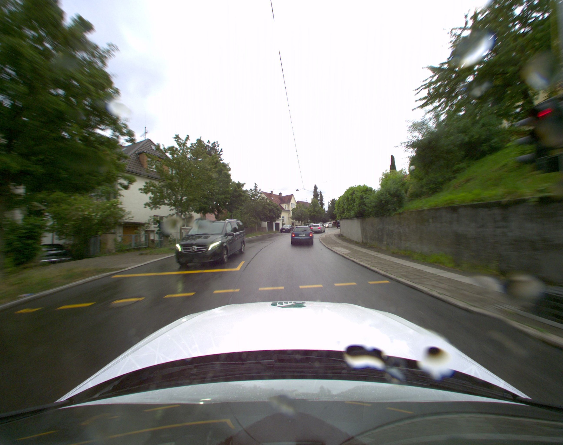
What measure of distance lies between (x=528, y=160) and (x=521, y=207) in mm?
2506

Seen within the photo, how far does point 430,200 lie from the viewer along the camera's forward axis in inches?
325

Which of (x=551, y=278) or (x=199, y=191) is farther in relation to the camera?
(x=199, y=191)

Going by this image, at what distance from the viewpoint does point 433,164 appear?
964 centimetres

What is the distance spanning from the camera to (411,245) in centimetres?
874

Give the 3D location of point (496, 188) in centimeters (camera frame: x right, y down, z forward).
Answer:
(574, -87, 572)

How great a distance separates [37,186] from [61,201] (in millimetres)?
13531

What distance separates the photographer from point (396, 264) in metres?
7.24

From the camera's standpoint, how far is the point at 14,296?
4.72 metres

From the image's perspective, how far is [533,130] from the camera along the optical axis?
9.51 ft

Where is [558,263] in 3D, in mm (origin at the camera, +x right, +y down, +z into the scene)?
(5563, 852, 4298)

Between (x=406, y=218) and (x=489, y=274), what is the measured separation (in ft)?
12.7

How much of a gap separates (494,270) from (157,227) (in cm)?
2460

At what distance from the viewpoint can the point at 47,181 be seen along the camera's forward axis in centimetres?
648

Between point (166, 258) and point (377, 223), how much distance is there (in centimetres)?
1158

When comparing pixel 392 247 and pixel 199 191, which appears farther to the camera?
pixel 199 191

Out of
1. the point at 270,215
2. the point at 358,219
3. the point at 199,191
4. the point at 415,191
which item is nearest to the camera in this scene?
the point at 415,191

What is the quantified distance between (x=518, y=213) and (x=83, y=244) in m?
23.4

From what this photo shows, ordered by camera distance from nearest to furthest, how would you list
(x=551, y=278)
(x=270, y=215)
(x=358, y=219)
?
1. (x=551, y=278)
2. (x=358, y=219)
3. (x=270, y=215)

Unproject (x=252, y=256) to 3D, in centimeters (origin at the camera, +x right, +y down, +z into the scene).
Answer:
(-162, 169, 1037)

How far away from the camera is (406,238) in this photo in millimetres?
9015

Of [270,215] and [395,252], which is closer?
[395,252]

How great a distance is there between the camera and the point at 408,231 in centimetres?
891
